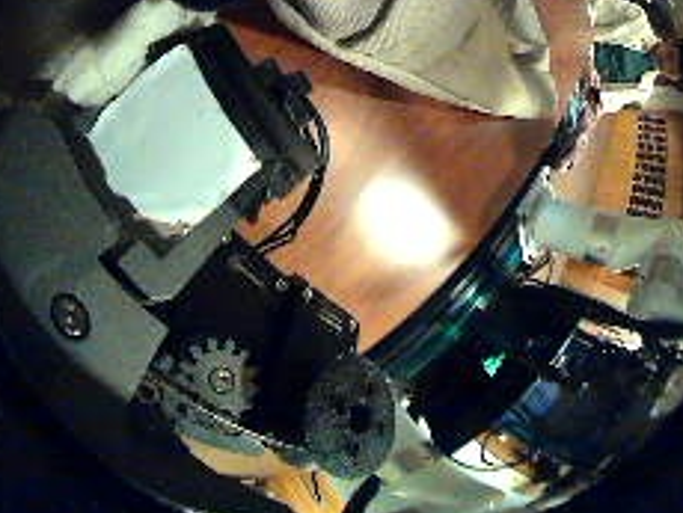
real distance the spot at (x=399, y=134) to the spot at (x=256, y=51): 9.5 cm
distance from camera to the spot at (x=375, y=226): 14.8 cm
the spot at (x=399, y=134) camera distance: 12.0 cm
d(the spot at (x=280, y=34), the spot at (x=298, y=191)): 8.4 cm
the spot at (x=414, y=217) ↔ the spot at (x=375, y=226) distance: 3.1 cm
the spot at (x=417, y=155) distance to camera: 13.2 cm
